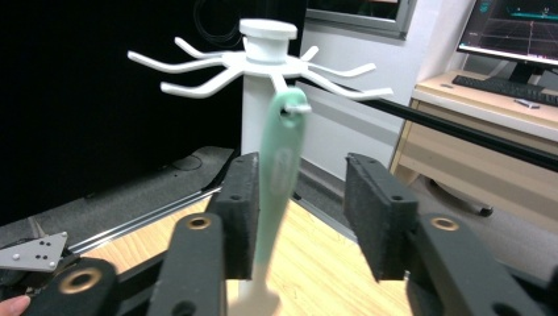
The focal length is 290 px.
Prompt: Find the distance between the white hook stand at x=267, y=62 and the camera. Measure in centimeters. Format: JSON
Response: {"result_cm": 12.8}

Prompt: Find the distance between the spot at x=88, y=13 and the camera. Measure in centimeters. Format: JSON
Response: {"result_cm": 102.9}

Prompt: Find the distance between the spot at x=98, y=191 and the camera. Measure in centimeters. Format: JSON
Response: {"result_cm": 137.5}

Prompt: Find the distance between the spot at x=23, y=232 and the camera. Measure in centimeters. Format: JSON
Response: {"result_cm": 123.3}

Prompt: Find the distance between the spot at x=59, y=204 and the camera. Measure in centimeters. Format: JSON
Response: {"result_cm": 126.2}

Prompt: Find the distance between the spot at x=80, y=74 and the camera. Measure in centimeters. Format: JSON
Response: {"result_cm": 109.6}

